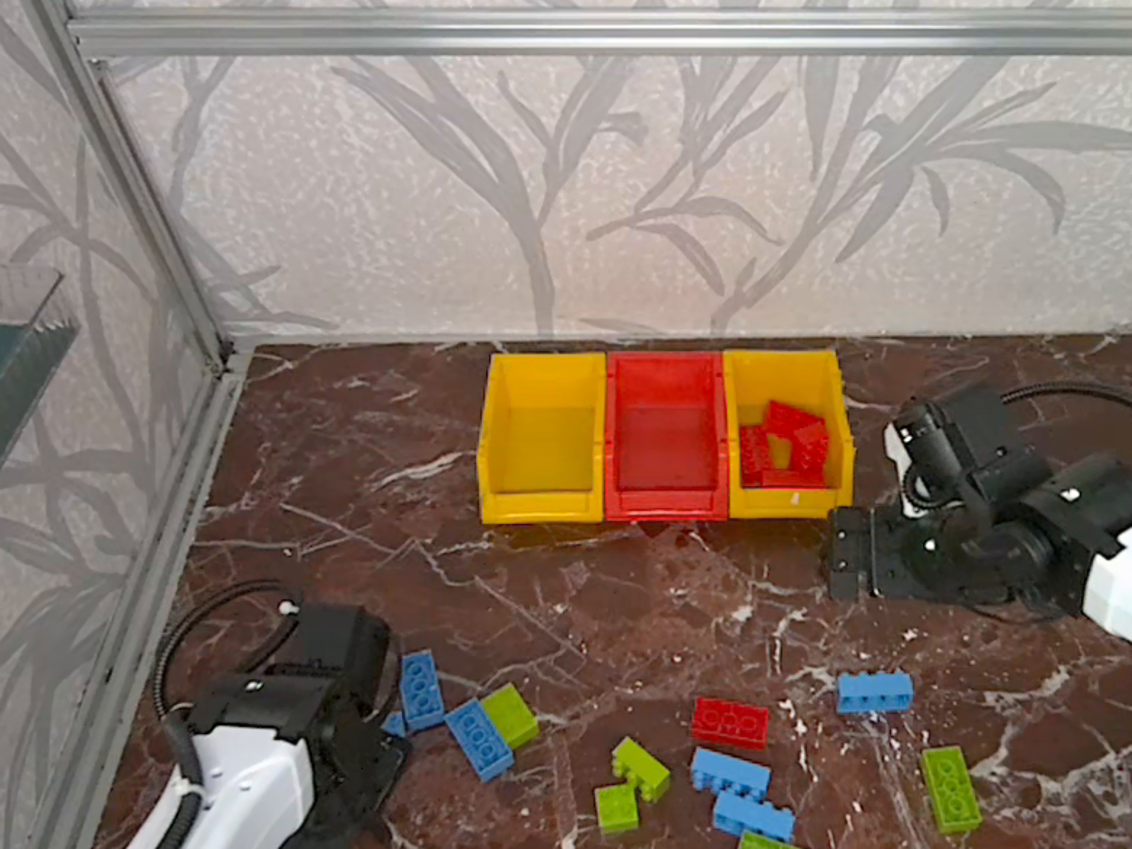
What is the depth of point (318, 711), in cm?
59.8
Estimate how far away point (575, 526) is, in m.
1.072
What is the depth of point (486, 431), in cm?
105.4
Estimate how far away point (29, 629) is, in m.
0.935
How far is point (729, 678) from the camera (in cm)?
96.7
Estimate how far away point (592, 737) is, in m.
0.936
